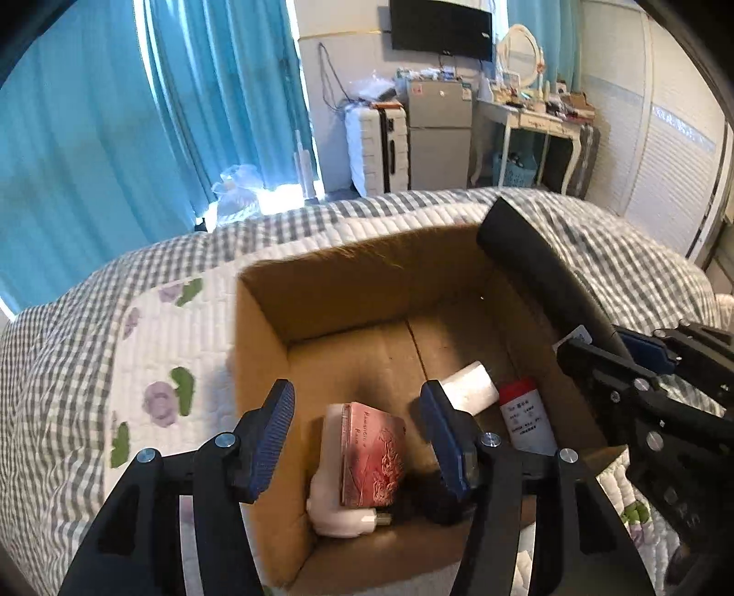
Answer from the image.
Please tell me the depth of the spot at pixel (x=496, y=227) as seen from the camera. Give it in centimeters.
12.9 cm
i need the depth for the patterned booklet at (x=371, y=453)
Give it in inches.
6.7 in
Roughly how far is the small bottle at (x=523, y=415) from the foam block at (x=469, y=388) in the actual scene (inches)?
2.1 in
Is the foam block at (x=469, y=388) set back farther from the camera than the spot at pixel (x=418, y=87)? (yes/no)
no
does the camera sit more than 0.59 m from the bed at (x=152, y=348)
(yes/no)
no
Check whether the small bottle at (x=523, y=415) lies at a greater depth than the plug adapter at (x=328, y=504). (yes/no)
yes
